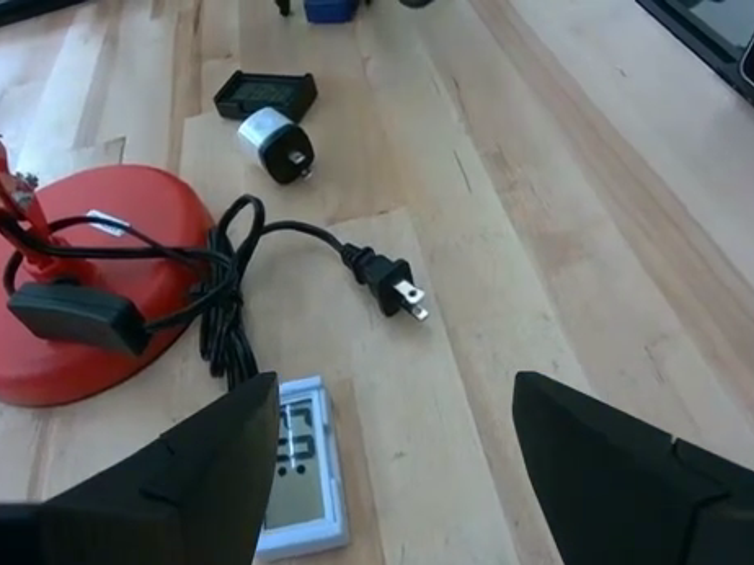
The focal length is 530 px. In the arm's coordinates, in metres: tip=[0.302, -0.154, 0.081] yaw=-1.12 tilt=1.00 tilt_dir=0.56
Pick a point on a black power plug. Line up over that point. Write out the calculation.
Black power plug: at (394, 289)
Spot straight below the gripper: (431, 515)
Error right in the image ≈ -0.007 m
Error up in the image ≈ 0.089 m
Image right, in the arm's axes = (cos(yaw), sin(yaw)) = (cos(-1.12), sin(-1.12)) = (0.436, -0.900)
Image up, in the arm's axes = (-sin(yaw), cos(yaw)) = (0.900, 0.436)
Move = error right × image right + error up × image up = -0.007 × (0.436, -0.900) + 0.089 × (0.900, 0.436) = (0.077, 0.045) m
Target = tip + move = (0.302, -0.154) + (0.077, 0.045) = (0.379, -0.109) m
Length of the move = √(0.077² + 0.045²) = 0.089 m
Lined up before the move (within 0.02 m)? 0.089 ≥ 0.02, so no
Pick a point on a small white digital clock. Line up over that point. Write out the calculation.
Small white digital clock: at (301, 462)
Spot straight below the gripper: (431, 515)
Error right in the image ≈ -0.045 m
Error up in the image ≈ 0.017 m
Image right, in the arm's axes = (cos(yaw), sin(yaw)) = (cos(-1.12), sin(-1.12)) = (0.436, -0.900)
Image up, in the arm's axes = (-sin(yaw), cos(yaw)) = (0.900, 0.436)
Move = error right × image right + error up × image up = -0.045 × (0.436, -0.900) + 0.017 × (0.900, 0.436) = (-0.004, 0.048) m
Target = tip + move = (0.302, -0.154) + (-0.004, 0.048) = (0.298, -0.106) m
Length of the move = √((-0.004)² + 0.048²) = 0.048 m
Lined up before the move (within 0.02 m)? 0.048 ≥ 0.02, so no
